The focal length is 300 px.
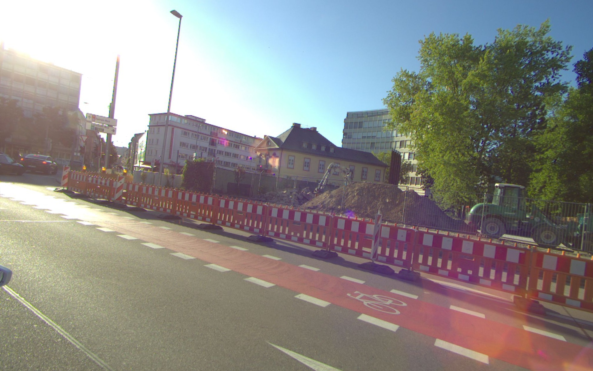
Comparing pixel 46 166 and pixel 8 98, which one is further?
pixel 8 98

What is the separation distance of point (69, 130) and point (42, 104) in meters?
9.37

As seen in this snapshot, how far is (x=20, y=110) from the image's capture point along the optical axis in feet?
179

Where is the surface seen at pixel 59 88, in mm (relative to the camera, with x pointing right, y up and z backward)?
(-49640, 20967, -63420)

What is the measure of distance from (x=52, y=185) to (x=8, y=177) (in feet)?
14.2

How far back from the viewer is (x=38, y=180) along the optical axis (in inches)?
836

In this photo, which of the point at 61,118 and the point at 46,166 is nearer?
the point at 46,166

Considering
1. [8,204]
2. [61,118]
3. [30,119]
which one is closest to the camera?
[8,204]

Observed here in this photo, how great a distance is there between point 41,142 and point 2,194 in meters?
60.4

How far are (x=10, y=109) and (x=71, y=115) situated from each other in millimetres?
8887

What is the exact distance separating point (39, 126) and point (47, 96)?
376 inches

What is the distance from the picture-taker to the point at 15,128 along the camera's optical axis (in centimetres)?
5504

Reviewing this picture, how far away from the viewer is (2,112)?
5349 centimetres

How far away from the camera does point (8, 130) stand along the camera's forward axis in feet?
207

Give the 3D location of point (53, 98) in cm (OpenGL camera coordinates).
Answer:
(-5062, 1902, -6315)

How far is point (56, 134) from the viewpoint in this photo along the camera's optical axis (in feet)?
189

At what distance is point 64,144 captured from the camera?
195 feet

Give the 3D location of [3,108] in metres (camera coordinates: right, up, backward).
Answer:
(-50.36, 14.08, -52.07)

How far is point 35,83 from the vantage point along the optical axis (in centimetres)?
6058

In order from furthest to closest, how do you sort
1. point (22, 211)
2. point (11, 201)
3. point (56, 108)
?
point (56, 108) → point (11, 201) → point (22, 211)

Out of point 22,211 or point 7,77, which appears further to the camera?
point 7,77

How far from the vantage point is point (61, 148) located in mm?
64683

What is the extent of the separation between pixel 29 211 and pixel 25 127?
63.4m
